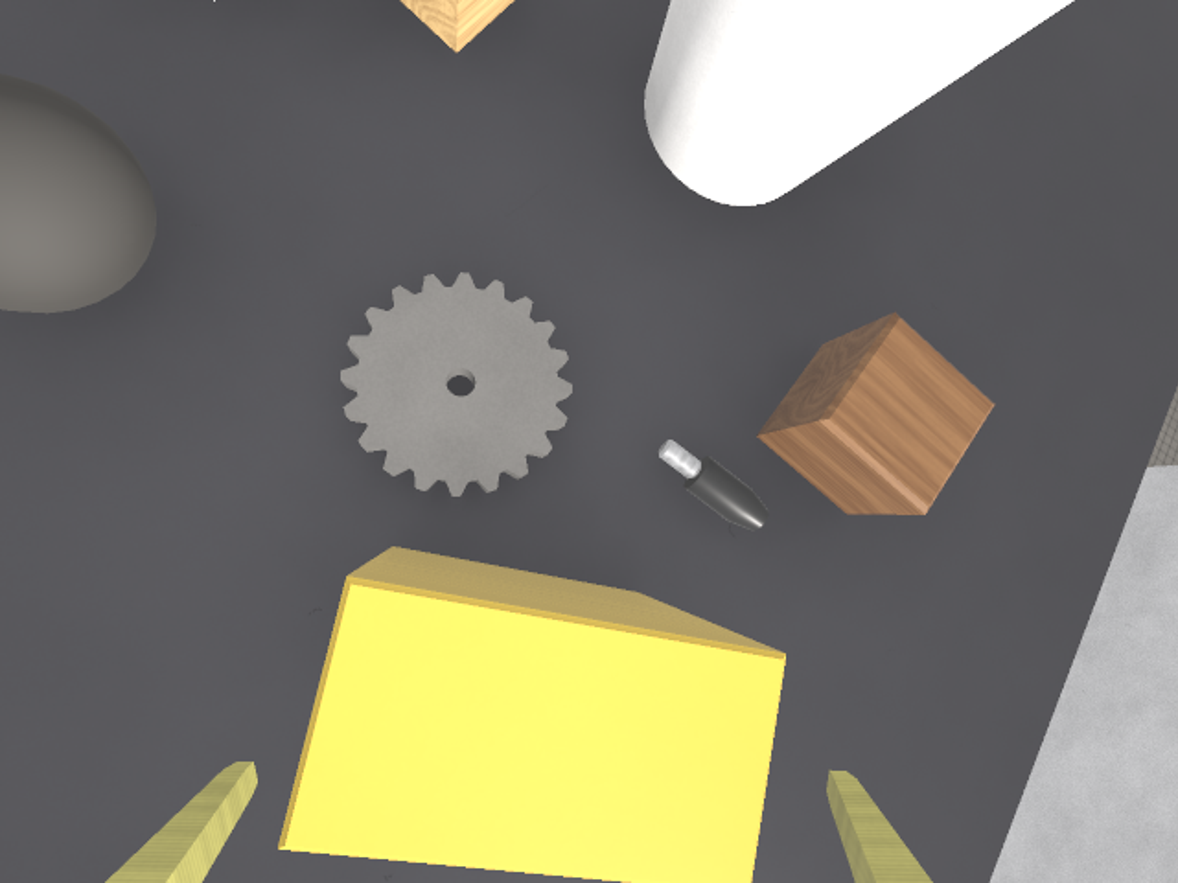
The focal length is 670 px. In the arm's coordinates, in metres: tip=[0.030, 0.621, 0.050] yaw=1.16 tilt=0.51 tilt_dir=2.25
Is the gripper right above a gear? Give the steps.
Gear: pixel (453, 348)
Going straight down, the gripper lands at: (498, 661)
Error right in the image ≈ -0.013 m
Error up in the image ≈ 0.074 m
Image right, in the arm's axes = (cos(yaw), sin(yaw)) = (cos(1.16), sin(1.16)) = (0.399, 0.917)
Image up, in the arm's axes = (-sin(yaw), cos(yaw)) = (-0.917, 0.399)
Move = error right · image right + error up · image up = -0.013 · (0.399, 0.917) + 0.074 · (-0.917, 0.399) = (-0.073, 0.018) m
Target = tip + move = (0.030, 0.621) + (-0.073, 0.018) = (-0.043, 0.639) m
Length of the move = √((-0.073)² + 0.018²) = 0.075 m
Lined up (within 0.02 m)? 0.075 ≥ 0.02, so no
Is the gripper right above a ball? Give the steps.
Ball: pixel (4, 192)
Going straight down, the gripper lands at: (498, 661)
Error right in the image ≈ -0.085 m
Error up in the image ≈ 0.088 m
Image right, in the arm's axes = (cos(yaw), sin(yaw)) = (cos(1.16), sin(1.16)) = (0.399, 0.917)
Image up, in the arm's axes = (-sin(yaw), cos(yaw)) = (-0.917, 0.399)
Move = error right · image right + error up · image up = -0.085 · (0.399, 0.917) + 0.088 · (-0.917, 0.399) = (-0.115, -0.043) m
Target = tip + move = (0.030, 0.621) + (-0.115, -0.043) = (-0.085, 0.578) m
Length of the move = √((-0.115)² + (-0.043)²) = 0.123 m
Lined up (within 0.02 m)? 0.123 ≥ 0.02, so no
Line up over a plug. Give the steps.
Plug: pixel (716, 486)
Going straight down, the gripper lands at: (498, 661)
Error right in the image ≈ 0.052 m
Error up in the image ≈ 0.042 m
Image right, in the arm's axes = (cos(yaw), sin(yaw)) = (cos(1.16), sin(1.16)) = (0.399, 0.917)
Image up, in the arm's axes = (-sin(yaw), cos(yaw)) = (-0.917, 0.399)
Move = error right · image right + error up · image up = 0.052 · (0.399, 0.917) + 0.042 · (-0.917, 0.399) = (-0.018, 0.064) m
Target = tip + move = (0.030, 0.621) + (-0.018, 0.064) = (0.012, 0.685) m
Length of the move = √((-0.018)² + 0.064²) = 0.066 m
Already lined up (within 0.02 m)? 0.066 ≥ 0.02, so no
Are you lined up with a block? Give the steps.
Block: pixel (877, 420)
Going straight down, the gripper lands at: (498, 661)
Error right in the image ≈ 0.082 m
Error up in the image ≈ 0.057 m
Image right, in the arm's axes = (cos(yaw), sin(yaw)) = (cos(1.16), sin(1.16)) = (0.399, 0.917)
Image up, in the arm's axes = (-sin(yaw), cos(yaw)) = (-0.917, 0.399)
Move = error right · image right + error up · image up = 0.082 · (0.399, 0.917) + 0.057 · (-0.917, 0.399) = (-0.020, 0.098) m
Target = tip + move = (0.030, 0.621) + (-0.020, 0.098) = (0.010, 0.719) m
Length of the move = √((-0.020)² + 0.098²) = 0.100 m
Lined up (within 0.02 m)? 0.100 ≥ 0.02, so no
